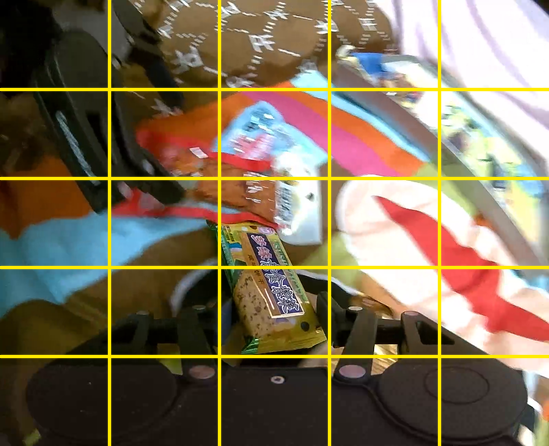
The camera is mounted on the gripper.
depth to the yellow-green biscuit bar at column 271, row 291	0.134 m.
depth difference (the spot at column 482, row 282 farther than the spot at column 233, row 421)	0.133 m.
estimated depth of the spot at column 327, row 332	0.108 m.
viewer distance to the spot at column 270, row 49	0.255 m.
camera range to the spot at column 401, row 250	0.201 m.
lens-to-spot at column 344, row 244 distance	0.213 m.
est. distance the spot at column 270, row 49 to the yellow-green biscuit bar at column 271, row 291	0.285 m.
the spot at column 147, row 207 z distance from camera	0.172 m.
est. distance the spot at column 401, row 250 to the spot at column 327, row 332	0.128 m.
